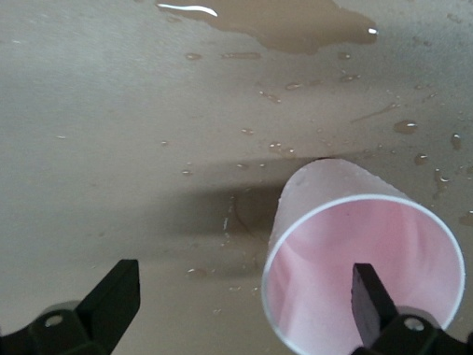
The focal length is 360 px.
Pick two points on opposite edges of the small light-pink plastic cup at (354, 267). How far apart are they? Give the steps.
Real size ≈ 7.7 cm
Endpoints: (269, 246), (462, 295)
Size in pixels = sqrt((462 - 269)^2 + (295 - 246)^2) = 199 px
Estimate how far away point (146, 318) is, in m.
0.236
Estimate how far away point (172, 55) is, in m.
0.195
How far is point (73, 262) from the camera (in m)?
0.225
